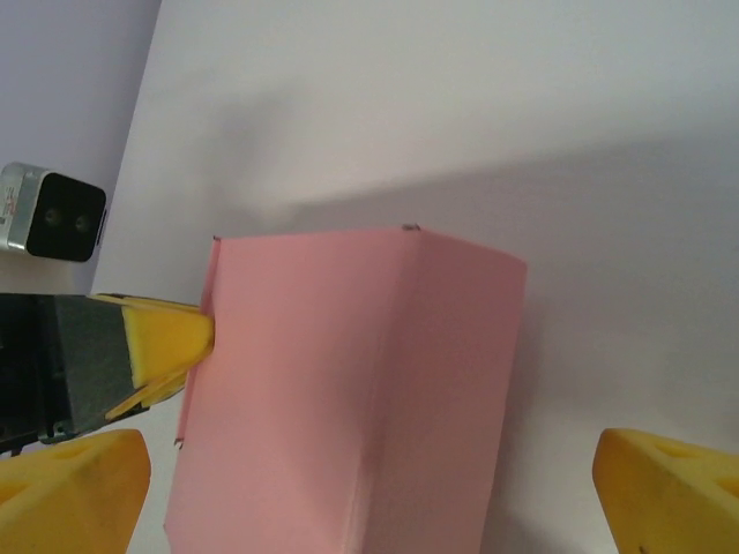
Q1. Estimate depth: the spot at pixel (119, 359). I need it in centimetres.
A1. roughly 18.5 cm

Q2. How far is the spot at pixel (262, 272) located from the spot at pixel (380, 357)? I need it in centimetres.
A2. roughly 7.7 cm

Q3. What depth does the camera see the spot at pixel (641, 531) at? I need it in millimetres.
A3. roughly 80 mm

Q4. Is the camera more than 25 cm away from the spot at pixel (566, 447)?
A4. no

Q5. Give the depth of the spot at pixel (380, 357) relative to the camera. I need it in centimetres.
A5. roughly 9.8 cm

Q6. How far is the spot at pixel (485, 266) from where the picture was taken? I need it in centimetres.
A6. roughly 10.7 cm

